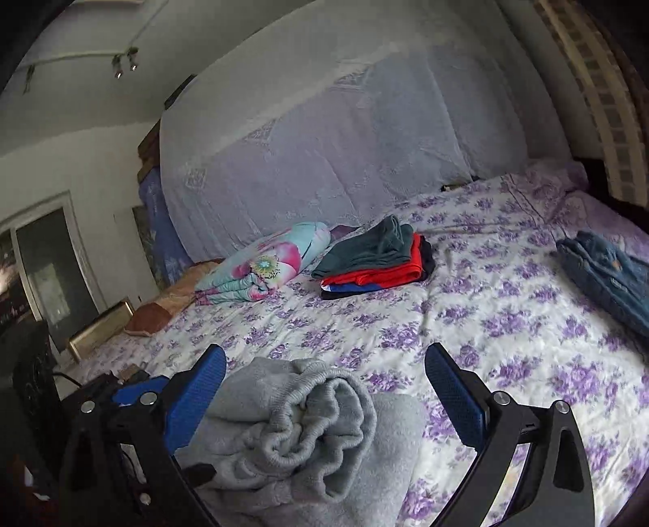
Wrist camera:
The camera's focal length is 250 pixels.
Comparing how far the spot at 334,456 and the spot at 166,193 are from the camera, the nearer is the spot at 334,456.
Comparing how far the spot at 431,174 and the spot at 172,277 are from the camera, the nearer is the spot at 431,174.
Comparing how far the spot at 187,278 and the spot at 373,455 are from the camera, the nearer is the spot at 373,455.
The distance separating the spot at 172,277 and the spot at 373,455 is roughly 184.7 centimetres.
